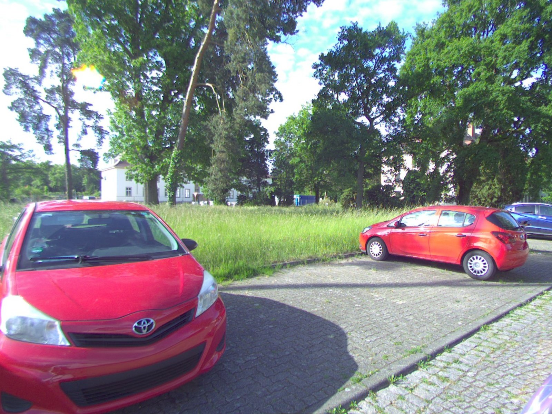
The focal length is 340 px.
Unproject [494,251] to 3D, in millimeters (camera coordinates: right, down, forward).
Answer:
(4374, 859, 6697)

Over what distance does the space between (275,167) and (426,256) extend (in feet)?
154

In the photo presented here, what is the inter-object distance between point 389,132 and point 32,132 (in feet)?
123

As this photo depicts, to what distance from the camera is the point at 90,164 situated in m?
38.6

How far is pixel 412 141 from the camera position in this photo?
32824mm

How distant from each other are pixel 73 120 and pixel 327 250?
40.1m

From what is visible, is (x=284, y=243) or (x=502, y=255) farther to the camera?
(x=284, y=243)

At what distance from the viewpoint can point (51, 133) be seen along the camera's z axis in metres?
39.6

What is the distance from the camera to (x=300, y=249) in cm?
876

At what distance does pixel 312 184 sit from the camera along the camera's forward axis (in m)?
54.4

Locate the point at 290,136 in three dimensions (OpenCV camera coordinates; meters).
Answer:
(2.30, -10.48, 52.73)

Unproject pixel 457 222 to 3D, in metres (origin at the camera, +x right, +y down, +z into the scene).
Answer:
(4.43, 0.36, 8.20)

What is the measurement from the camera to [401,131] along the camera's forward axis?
29.2 metres

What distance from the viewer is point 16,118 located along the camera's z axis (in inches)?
1501

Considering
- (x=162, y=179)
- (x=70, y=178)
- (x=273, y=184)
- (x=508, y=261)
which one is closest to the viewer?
(x=508, y=261)

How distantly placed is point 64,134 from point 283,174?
2994 cm

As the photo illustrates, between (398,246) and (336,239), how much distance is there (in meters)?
1.77

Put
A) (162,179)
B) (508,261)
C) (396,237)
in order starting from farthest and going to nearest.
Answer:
(162,179), (396,237), (508,261)

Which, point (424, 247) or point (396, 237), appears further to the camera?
point (396, 237)

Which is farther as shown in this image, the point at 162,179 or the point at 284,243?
the point at 162,179

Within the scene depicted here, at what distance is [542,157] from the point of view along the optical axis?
3101 cm

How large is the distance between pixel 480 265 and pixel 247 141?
5157cm

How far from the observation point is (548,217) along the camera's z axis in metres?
14.2
